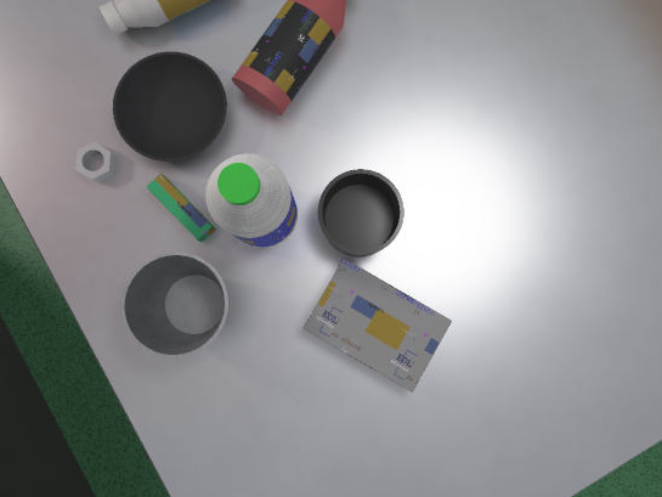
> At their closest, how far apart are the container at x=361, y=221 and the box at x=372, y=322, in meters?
~0.004 m
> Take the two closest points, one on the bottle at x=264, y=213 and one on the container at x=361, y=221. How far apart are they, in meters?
~0.021 m
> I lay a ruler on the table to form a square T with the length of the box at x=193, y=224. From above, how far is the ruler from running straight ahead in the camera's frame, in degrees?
~46°
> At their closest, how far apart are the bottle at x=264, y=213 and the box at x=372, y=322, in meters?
~0.057 m
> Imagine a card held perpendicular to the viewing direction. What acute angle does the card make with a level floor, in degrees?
~4°
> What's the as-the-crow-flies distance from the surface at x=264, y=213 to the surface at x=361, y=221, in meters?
~0.163 m
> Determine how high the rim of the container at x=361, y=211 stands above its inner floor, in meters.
~0.052 m
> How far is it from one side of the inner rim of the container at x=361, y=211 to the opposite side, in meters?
~0.071 m
